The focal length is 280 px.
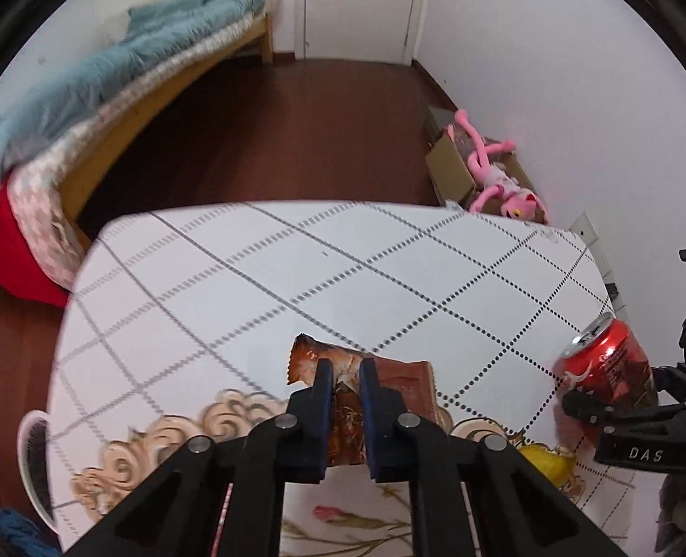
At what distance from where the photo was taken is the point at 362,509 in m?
0.12

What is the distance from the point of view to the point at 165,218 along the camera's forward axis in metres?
0.23

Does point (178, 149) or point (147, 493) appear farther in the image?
point (178, 149)

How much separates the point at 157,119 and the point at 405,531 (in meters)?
1.85

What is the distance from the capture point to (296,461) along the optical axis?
0.211ft

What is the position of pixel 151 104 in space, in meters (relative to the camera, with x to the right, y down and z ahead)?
(-0.541, -0.505, 0.544)

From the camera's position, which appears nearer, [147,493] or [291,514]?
[147,493]

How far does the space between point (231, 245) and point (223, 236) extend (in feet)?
0.04

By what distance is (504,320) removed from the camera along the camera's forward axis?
194 millimetres

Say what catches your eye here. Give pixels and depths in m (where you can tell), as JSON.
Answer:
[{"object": "brown snack wrapper", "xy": [406, 388]}, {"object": "yellow scrap", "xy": [547, 459], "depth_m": 0.120}]

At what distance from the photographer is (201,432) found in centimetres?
14.1

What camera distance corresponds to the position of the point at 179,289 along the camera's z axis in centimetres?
19.0

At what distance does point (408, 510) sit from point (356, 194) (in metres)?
0.84

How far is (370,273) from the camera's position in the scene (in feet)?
0.68

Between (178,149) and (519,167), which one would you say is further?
(178,149)

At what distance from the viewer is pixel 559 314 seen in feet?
0.65

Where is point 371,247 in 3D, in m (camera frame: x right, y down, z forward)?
(0.022, -0.025, 0.220)

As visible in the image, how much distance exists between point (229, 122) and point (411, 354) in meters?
1.34
